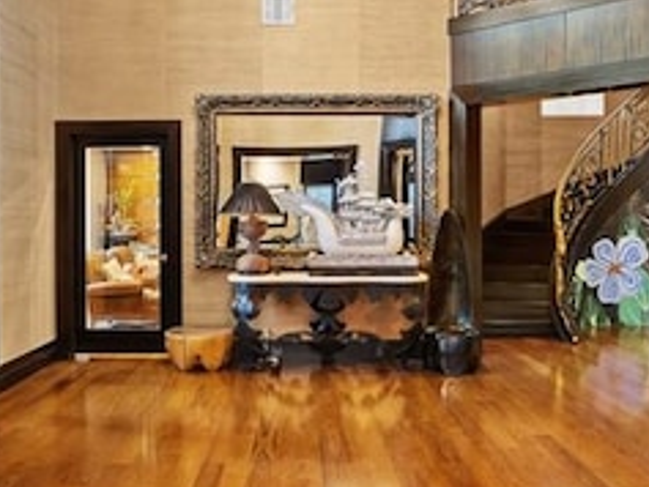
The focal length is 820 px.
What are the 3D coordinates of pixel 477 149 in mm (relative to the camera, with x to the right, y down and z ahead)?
(1412, -895, 7625)

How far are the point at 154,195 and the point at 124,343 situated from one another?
136cm

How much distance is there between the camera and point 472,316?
22.4 ft

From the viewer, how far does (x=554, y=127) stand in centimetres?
1052

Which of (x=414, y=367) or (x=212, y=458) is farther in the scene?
(x=414, y=367)

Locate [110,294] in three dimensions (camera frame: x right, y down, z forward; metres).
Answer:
(-1.94, 0.45, 7.34)

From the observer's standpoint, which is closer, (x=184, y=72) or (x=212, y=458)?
(x=212, y=458)

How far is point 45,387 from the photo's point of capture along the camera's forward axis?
244 inches

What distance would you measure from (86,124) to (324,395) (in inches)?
132

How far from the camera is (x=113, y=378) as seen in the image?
650 centimetres

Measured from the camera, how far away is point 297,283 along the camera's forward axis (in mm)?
6781

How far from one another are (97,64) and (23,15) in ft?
3.07

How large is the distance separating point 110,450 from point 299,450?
41.3 inches

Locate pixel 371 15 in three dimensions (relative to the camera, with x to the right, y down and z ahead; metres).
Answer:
(0.42, -2.12, 7.41)

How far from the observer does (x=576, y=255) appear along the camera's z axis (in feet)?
27.8

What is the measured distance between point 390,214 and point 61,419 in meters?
3.35

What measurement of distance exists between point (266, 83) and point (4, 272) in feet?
9.31

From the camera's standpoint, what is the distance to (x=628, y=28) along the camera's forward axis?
640 centimetres

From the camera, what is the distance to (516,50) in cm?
707

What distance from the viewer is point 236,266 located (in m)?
7.09

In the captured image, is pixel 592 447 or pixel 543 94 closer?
pixel 592 447
